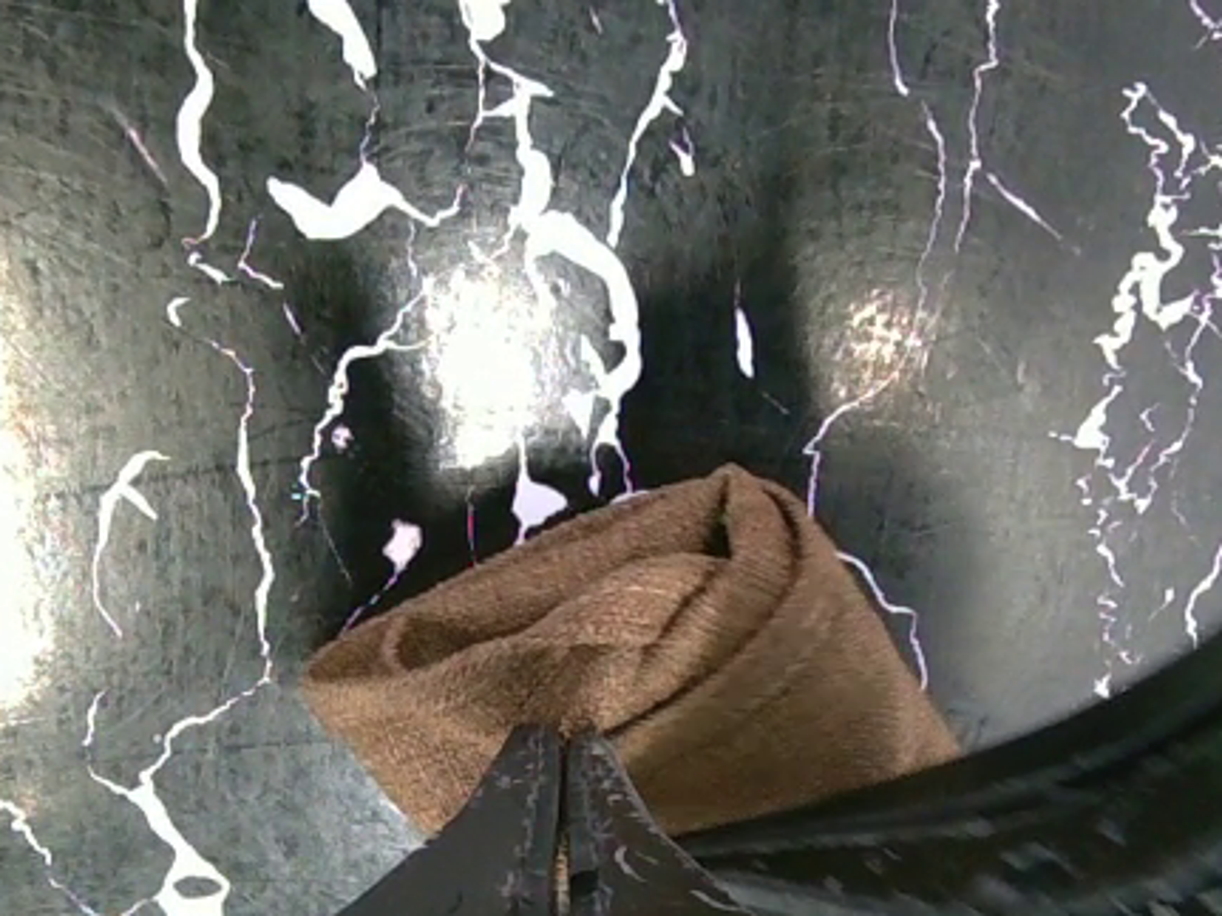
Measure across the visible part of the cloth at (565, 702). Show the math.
Actual size ≈ 7.4 cm
Edge pixels: (372, 767), (869, 601)
Apparent size = √((869 − 372)² + (767 − 601)²) = 524 px
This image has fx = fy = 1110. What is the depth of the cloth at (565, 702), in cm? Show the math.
Distance = focal length × actual size ÷ apparent size = 1110 × 7.4 ÷ 524 = 15.7 cm
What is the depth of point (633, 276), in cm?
15.9
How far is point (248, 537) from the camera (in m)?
0.159
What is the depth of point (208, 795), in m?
0.172
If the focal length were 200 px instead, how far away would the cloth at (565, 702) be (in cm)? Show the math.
Distance = focal length × actual size ÷ apparent size = 200 × 7.4 ÷ 524 = 2.8 cm
